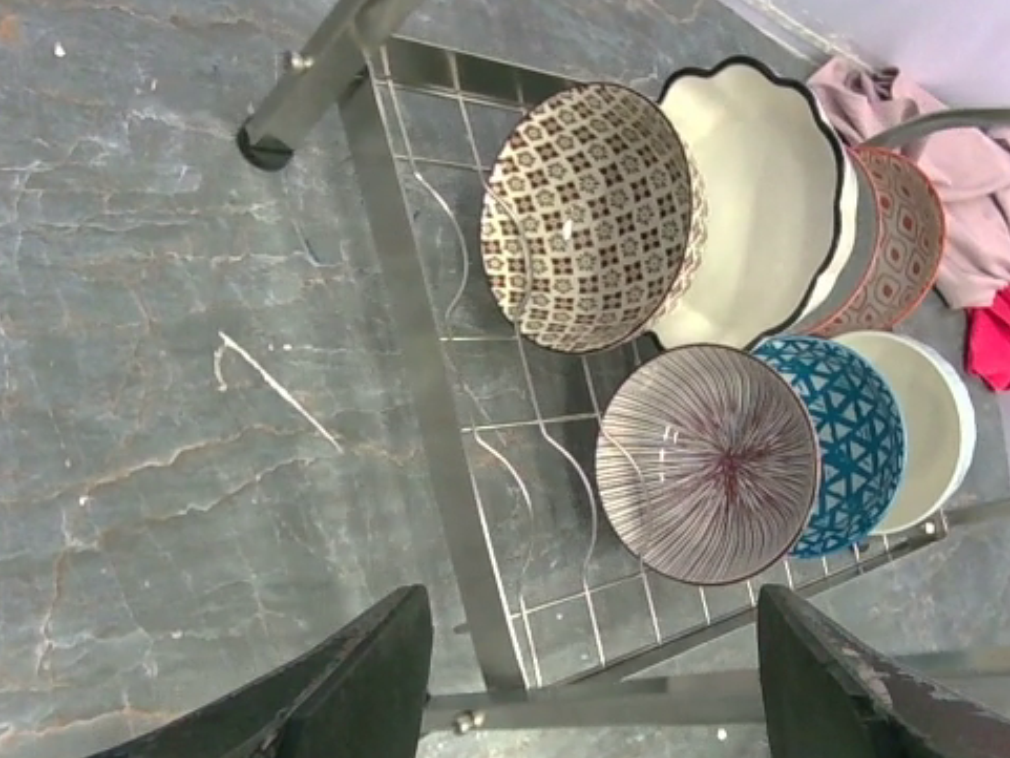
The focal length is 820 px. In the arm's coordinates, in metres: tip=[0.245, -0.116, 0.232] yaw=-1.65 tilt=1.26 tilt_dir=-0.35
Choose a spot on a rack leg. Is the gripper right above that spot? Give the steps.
Rack leg: pixel (341, 66)
Going straight down, the gripper lands at: (221, 667)
Gap right in the picture ≈ -0.006 m (measured parallel to the ground, though from here the point appears right of the landing spot)
Gap up in the picture ≈ 0.223 m
Picture right, in the arm's axes = (cos(yaw), sin(yaw)) = (cos(-1.65), sin(-1.65)) = (-0.079, -0.997)
Picture up, in the arm's axes = (-sin(yaw), cos(yaw)) = (0.997, -0.079)
Move = gap right × picture right + gap up × picture up = -0.006 × (-0.079, -0.997) + 0.223 × (0.997, -0.079) = (0.223, -0.012) m
Target = tip + move = (0.245, -0.116) + (0.223, -0.012) = (0.468, -0.128) m
Length of the move = √(0.223² + (-0.012)²) = 0.223 m
Lined up (within 0.02 m)? 0.223 ≥ 0.02, so no
